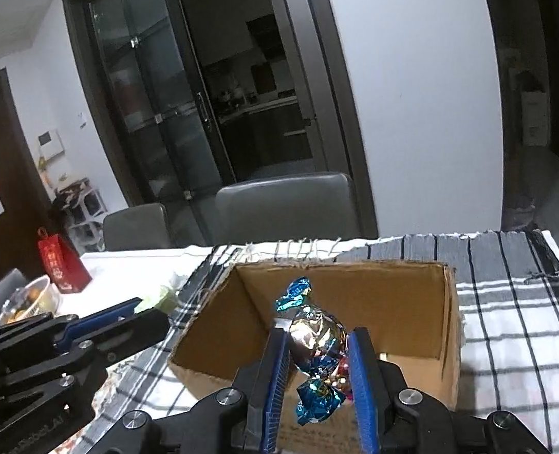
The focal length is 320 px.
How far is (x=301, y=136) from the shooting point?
3.378m

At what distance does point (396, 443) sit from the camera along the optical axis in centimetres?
6.0

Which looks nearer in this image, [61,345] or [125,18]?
[61,345]

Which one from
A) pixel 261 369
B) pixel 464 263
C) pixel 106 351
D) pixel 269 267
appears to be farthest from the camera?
pixel 464 263

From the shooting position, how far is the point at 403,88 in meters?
1.081

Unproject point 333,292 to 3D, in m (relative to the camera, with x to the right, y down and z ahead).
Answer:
(0.055, 0.067, 0.318)

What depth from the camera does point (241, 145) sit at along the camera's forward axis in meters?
3.541

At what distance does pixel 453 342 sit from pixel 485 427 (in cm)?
14.9

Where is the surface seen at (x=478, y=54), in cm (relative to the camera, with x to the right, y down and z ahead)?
(71.3, -67.2, 88.5)

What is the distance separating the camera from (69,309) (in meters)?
0.742

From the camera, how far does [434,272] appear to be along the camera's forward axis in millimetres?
259

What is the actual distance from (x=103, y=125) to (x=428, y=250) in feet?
6.623

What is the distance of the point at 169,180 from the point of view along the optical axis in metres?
1.916

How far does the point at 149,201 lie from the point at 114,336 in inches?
83.35

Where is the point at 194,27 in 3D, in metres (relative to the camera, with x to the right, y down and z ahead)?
(-1.097, -2.430, 3.229)

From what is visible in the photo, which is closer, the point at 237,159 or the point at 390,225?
the point at 390,225

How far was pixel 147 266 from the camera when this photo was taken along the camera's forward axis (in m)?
0.797

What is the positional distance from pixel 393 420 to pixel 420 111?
4.157 ft

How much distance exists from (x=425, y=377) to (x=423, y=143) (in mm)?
1091

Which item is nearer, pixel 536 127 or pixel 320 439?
pixel 320 439

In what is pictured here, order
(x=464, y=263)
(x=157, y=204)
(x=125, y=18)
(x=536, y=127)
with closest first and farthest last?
(x=464, y=263), (x=157, y=204), (x=125, y=18), (x=536, y=127)

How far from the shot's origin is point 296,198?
70.1 centimetres

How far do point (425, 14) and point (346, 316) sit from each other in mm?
1147
